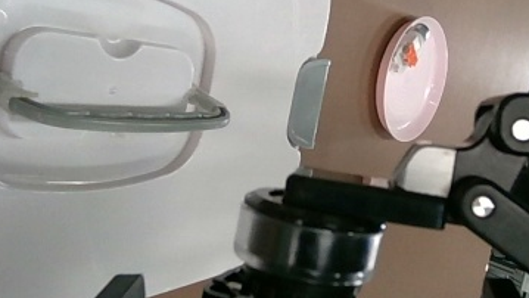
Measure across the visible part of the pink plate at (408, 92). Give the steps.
Actual size ≈ 17.4 cm
Edge pixels: (399, 139), (423, 17)
Size in pixels = sqrt((423 - 399)^2 + (139 - 17)^2) = 124 px
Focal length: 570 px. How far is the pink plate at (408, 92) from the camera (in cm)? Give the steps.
Depth = focal length * actual size / size in pixels = 570 * 17.4 / 124 = 80.0 cm
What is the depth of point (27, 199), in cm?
25.1
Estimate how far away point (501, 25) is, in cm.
108.9
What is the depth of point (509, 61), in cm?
117.1
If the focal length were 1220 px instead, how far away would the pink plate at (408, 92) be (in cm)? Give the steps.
Depth = focal length * actual size / size in pixels = 1220 * 17.4 / 124 = 171.2 cm
